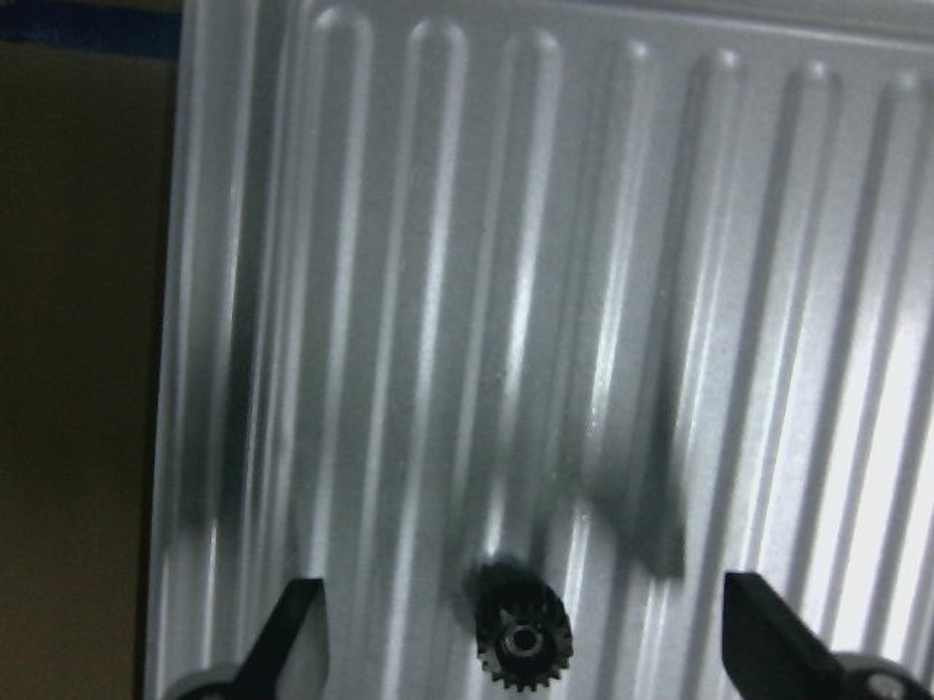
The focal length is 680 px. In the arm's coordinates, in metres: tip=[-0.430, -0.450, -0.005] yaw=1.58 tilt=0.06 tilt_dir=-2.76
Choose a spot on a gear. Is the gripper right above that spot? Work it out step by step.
Gear: at (523, 627)
Spot straight below the gripper: (519, 594)
Gap right in the picture ~ 0.000 m
Gap up in the picture ~ -0.005 m
Picture right, in the arm's axes = (cos(yaw), sin(yaw)) = (cos(1.58), sin(1.58)) = (-0.009, 1.000)
Picture up, in the arm's axes = (-sin(yaw), cos(yaw)) = (-1.000, -0.009)
Move = gap right * picture right + gap up * picture up = 0.000 * (-0.009, 1.000) + (-0.005) * (-1.000, -0.009) = (0.005, 0.000) m
Goal = tip + move = (-0.430, -0.450) + (0.005, 0.000) = (-0.425, -0.450) m
Distance to move = sqrt(0.005**2 + 0.000**2) = 0.005 m
Lined up (within 0.02 m)? 0.005 < 0.02, so yes
